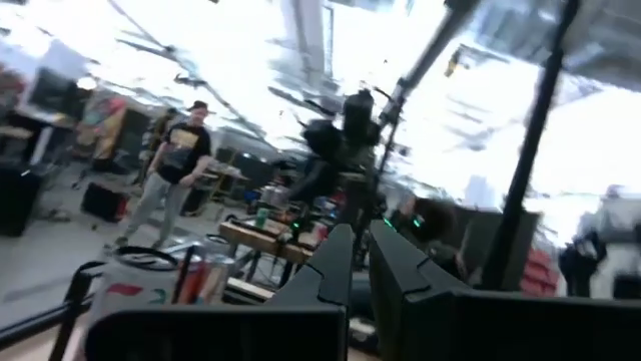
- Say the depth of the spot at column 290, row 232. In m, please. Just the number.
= 2.07
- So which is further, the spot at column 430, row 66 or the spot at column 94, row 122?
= spot at column 94, row 122
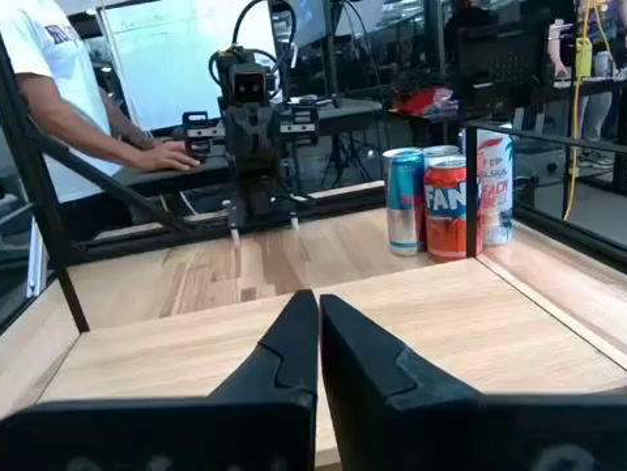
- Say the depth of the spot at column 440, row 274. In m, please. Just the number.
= 0.43
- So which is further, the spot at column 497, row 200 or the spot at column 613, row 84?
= spot at column 613, row 84
